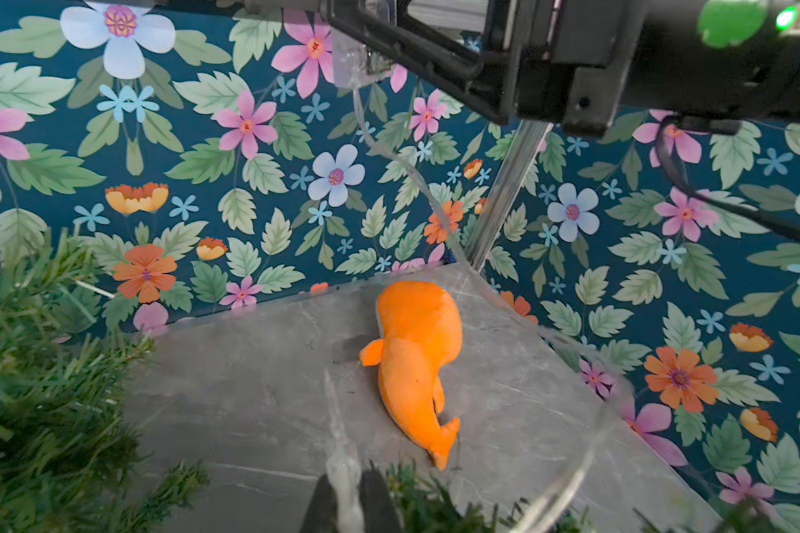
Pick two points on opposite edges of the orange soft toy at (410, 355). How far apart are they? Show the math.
Real size ≈ 18.7 cm
Edges: (408, 437), (412, 281)
Size in pixels = √((412 - 408)² + (437 - 281)²) = 156 px
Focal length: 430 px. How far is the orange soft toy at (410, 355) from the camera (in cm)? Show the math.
Distance = focal length × real size / size in pixels = 430 × 18.7 / 156 = 51.5 cm
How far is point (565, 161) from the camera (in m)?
0.683
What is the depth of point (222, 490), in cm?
42.7
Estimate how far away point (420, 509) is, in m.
0.129
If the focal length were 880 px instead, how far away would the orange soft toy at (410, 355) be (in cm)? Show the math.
Distance = focal length × real size / size in pixels = 880 × 18.7 / 156 = 105.5 cm
